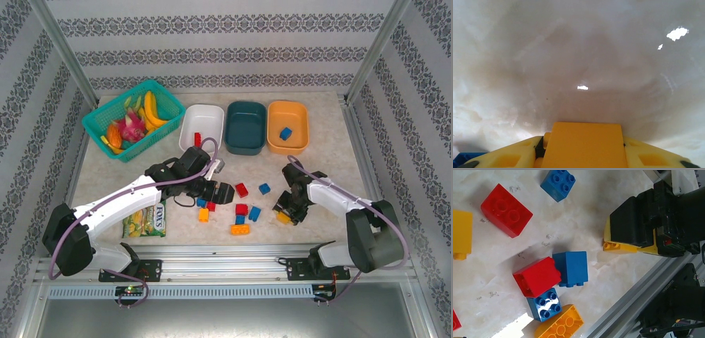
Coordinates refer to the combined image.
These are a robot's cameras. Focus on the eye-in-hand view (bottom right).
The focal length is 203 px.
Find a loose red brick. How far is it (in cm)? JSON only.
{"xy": [507, 209], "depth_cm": 21.3}
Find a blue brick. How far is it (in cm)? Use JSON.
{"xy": [558, 181], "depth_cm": 24.3}
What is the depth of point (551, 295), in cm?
23.7
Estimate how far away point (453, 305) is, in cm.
20.6
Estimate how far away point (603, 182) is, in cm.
31.2
